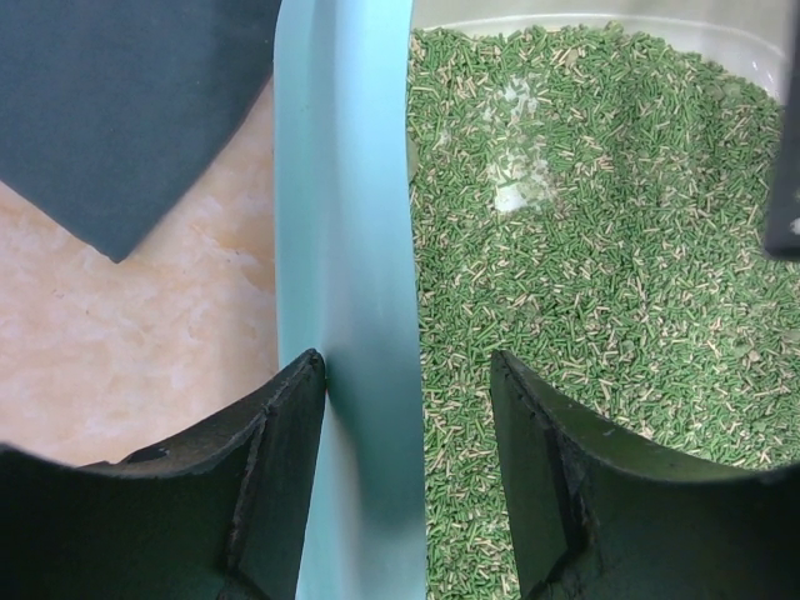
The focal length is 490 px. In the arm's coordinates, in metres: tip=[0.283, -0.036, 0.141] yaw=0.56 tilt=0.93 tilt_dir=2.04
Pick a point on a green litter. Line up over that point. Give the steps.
Green litter: at (590, 190)
Spot straight below the gripper: (409, 363)
Error right in the picture ≈ 0.115 m
Error up in the picture ≈ 0.088 m
Picture right, in the arm's axes = (cos(yaw), sin(yaw)) = (cos(0.56), sin(0.56)) = (0.847, 0.531)
Picture up, in the arm's axes = (-sin(yaw), cos(yaw)) = (-0.531, 0.847)
Move = error right × picture right + error up × picture up = 0.115 × (0.847, 0.531) + 0.088 × (-0.531, 0.847) = (0.051, 0.136) m
Goal = tip + move = (0.283, -0.036) + (0.051, 0.136) = (0.334, 0.100) m
Length of the move = √(0.051² + 0.136²) = 0.145 m
Lined up already (within 0.02 m)? 0.145 ≥ 0.02, so no
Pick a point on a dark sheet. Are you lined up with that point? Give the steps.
Dark sheet: at (126, 94)
Spot straight below the gripper: (409, 363)
Error right in the picture ≈ -0.126 m
Error up in the picture ≈ 0.124 m
Picture right, in the arm's axes = (cos(yaw), sin(yaw)) = (cos(0.56), sin(0.56)) = (0.847, 0.531)
Picture up, in the arm's axes = (-sin(yaw), cos(yaw)) = (-0.531, 0.847)
Move = error right × picture right + error up × picture up = -0.126 × (0.847, 0.531) + 0.124 × (-0.531, 0.847) = (-0.173, 0.038) m
Goal = tip + move = (0.283, -0.036) + (-0.173, 0.038) = (0.110, 0.002) m
Length of the move = √((-0.173)² + 0.038²) = 0.177 m
Lined up (within 0.02 m)? 0.177 ≥ 0.02, so no
